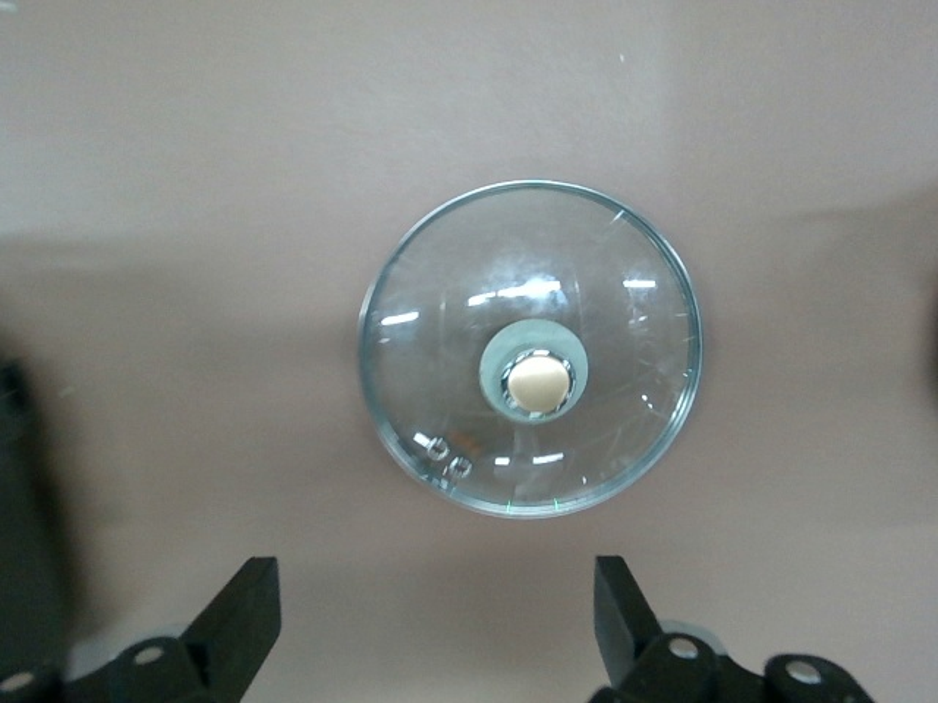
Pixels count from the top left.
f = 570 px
[request] How far from the camera would you say the lid is?
A: 591 millimeters
B: 362 millimeters
[reply] B
[request] Ignore everything else; how wide is the lid?
A: 240 millimeters
B: 495 millimeters
[reply] A
